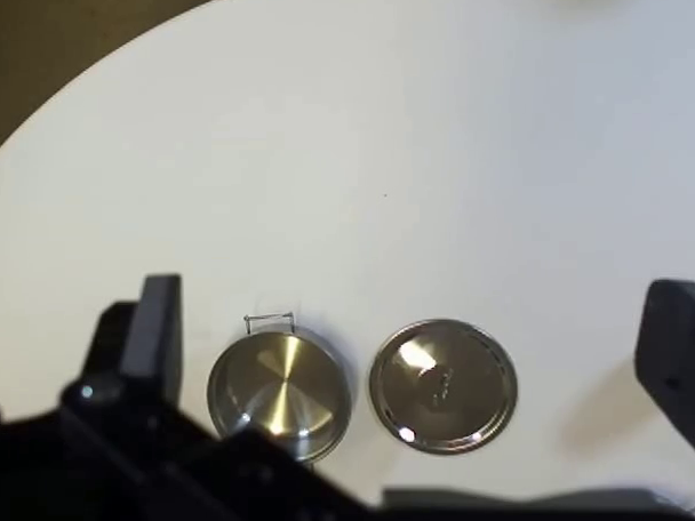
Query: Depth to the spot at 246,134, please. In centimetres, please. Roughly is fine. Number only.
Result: 58
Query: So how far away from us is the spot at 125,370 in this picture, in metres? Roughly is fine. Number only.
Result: 0.12
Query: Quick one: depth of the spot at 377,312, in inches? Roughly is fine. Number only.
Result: 24
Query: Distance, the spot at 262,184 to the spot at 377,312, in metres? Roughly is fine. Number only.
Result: 0.12
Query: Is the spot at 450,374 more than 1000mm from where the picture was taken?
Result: No
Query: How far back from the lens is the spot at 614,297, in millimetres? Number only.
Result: 582
